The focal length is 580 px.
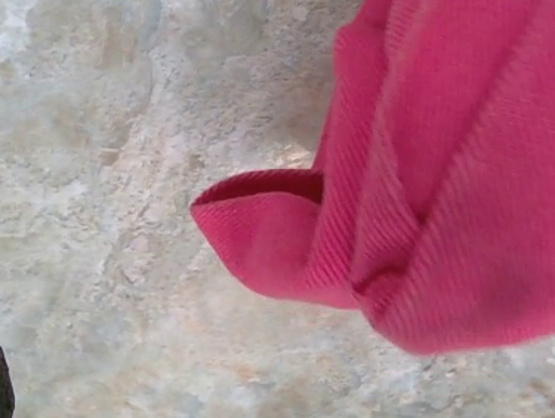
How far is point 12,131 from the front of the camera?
225 mm

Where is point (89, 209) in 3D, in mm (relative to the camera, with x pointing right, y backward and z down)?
(-77, -237, 0)

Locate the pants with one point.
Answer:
(548, 110)

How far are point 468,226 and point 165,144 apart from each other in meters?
0.136

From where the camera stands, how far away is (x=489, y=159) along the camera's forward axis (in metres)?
0.108

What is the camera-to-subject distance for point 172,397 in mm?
280

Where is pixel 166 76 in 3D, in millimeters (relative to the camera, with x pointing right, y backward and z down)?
(-40, -205, -47)

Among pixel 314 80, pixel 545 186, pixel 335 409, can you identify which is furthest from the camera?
pixel 335 409

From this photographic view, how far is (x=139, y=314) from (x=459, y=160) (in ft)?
0.607

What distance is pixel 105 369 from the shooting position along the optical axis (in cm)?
27.8

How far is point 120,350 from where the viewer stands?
271 mm

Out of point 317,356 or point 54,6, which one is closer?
point 54,6

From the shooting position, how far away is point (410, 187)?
0.378ft

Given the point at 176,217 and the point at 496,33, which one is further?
the point at 176,217

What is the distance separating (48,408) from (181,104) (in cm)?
18.3

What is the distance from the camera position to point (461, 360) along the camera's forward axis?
0.245 m

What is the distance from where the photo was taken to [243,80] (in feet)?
0.662

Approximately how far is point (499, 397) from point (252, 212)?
0.174 m
